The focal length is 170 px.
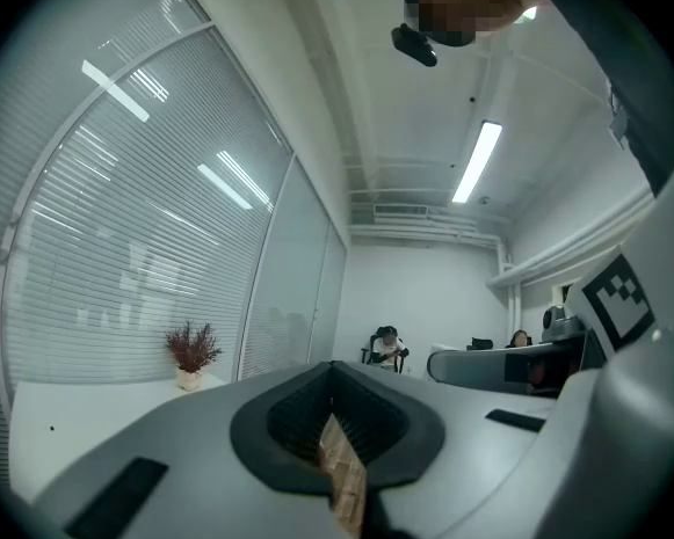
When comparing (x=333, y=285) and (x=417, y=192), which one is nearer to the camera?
(x=333, y=285)

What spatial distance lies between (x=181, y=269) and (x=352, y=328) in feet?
8.549

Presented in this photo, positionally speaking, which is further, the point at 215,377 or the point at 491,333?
the point at 491,333

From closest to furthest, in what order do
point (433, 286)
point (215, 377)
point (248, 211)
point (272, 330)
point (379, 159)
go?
point (215, 377) < point (248, 211) < point (272, 330) < point (379, 159) < point (433, 286)

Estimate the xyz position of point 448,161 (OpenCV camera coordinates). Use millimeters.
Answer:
(1628, -1577, 2081)

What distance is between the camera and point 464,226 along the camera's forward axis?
2.584 metres

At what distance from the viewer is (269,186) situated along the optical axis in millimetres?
1077

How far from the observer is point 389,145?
211.3cm

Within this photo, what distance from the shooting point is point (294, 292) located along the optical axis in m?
1.489

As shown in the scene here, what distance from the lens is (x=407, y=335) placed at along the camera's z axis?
2.662 metres

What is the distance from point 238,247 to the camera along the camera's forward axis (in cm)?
88.0

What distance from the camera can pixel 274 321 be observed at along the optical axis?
3.997 feet

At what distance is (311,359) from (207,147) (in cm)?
211.3

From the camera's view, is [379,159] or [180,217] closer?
[180,217]

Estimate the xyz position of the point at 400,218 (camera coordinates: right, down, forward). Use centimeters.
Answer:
(106.7, -85.6, 278.0)

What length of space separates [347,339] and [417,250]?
2025 mm

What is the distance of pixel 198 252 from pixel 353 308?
8.354ft

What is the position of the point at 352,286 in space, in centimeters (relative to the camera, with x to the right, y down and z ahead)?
(26.5, 30.6, 304.6)

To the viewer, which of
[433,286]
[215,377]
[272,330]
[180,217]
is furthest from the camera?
[433,286]

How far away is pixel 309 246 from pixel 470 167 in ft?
6.470

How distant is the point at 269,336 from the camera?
3.825 ft

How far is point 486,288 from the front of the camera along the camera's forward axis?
264.7cm

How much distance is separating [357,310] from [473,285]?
7.124 feet
